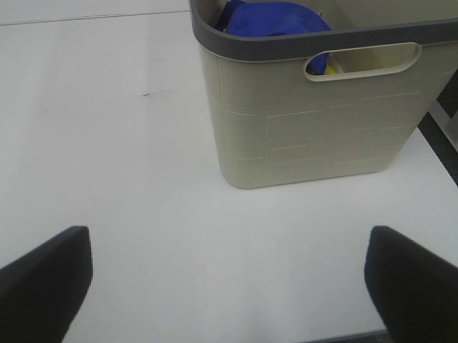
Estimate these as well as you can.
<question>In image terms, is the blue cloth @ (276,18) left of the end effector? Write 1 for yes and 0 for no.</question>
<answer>0</answer>
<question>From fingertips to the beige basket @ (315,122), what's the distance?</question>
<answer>Distance is 25.1 cm.</answer>
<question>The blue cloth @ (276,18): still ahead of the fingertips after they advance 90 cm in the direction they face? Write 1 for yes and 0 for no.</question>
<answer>0</answer>
